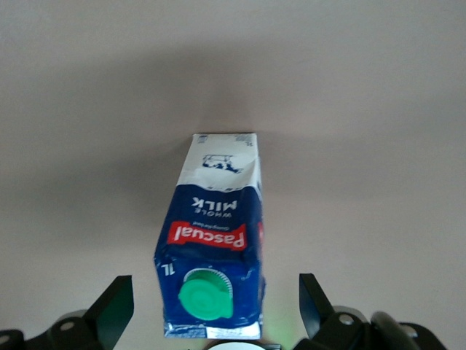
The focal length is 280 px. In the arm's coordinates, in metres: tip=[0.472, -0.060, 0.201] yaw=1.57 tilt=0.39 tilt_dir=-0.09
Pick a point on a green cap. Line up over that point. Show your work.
Green cap: pixel (206, 293)
Spot straight below the gripper: (219, 248)
Gap right in the image ≈ -0.006 m
Gap up in the image ≈ -0.012 m
Image right, in the arm's axes = (cos(yaw), sin(yaw)) = (cos(1.57), sin(1.57)) = (0.001, 1.000)
Image up, in the arm's axes = (-sin(yaw), cos(yaw)) = (-1.000, 0.001)
Move = gap right * image right + gap up * image up = -0.006 * (0.001, 1.000) + (-0.012) * (-1.000, 0.001) = (0.012, -0.006) m
Target = tip + move = (0.472, -0.060) + (0.012, -0.006) = (0.484, -0.066) m
Distance to move = sqrt(0.012^2 + (-0.006)^2) = 0.013 m
Lined up before the move (within 0.02 m)? 0.013 < 0.02, so yes
